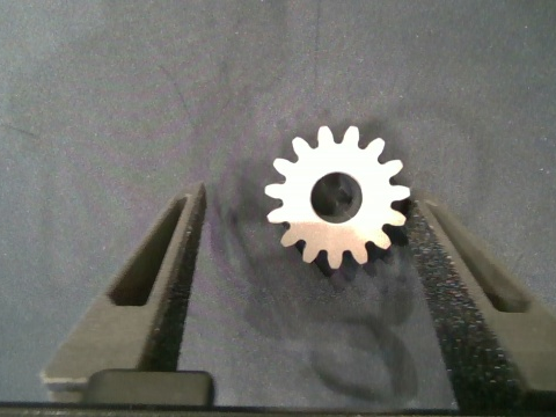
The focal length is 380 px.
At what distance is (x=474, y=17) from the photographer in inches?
5.06

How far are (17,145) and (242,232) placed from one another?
0.303 feet

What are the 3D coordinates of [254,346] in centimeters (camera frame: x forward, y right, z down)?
(14.5, -0.9, 5.4)

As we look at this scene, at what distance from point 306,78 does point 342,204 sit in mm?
47

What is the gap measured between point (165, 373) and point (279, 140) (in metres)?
0.092

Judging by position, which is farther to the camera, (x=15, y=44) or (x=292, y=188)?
(x=15, y=44)

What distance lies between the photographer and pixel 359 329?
0.467 ft

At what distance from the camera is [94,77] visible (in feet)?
0.448

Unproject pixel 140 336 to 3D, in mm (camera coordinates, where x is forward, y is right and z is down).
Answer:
(70, -26, 24)

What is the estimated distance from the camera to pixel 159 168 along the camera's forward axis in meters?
0.139

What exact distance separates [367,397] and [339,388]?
11 mm

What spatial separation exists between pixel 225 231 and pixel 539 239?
114 millimetres

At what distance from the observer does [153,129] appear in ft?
0.452

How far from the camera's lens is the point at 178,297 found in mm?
87

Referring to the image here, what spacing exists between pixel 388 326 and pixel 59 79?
15.4cm

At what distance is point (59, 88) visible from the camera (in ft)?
0.452

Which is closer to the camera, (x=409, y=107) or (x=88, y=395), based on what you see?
(x=88, y=395)

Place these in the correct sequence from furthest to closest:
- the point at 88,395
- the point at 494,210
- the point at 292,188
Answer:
the point at 494,210, the point at 292,188, the point at 88,395

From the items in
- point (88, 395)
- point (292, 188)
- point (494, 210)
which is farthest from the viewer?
point (494, 210)

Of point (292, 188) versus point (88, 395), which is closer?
point (88, 395)

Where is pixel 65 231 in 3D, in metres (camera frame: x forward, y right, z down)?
(0.144, -0.082, 0.009)

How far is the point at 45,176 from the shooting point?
142 mm

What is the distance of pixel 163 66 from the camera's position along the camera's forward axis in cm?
13.5
